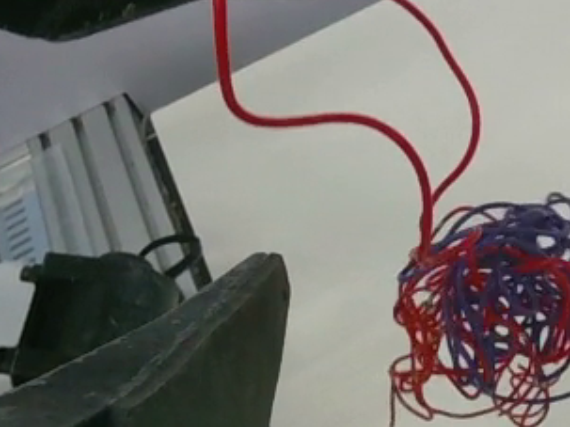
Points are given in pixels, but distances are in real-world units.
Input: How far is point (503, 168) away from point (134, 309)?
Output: Taking depth into account, point (503, 168) and point (134, 309) are 274 millimetres apart.
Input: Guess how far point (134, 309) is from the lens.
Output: Relative to the camera, point (134, 309) sits at a depth of 434 millimetres.
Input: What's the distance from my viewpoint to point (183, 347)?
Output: The depth of point (183, 347) is 102 millimetres.
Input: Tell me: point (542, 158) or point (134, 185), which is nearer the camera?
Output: When point (542, 158) and point (134, 185) are compared by distance to the camera, the closer is point (542, 158).
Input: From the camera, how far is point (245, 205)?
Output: The estimated depth of point (245, 205) from the camera is 626 millimetres.
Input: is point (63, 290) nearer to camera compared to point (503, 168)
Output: Yes
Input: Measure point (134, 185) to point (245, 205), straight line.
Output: The actual distance between point (134, 185) and point (245, 205) is close to 102 millimetres.
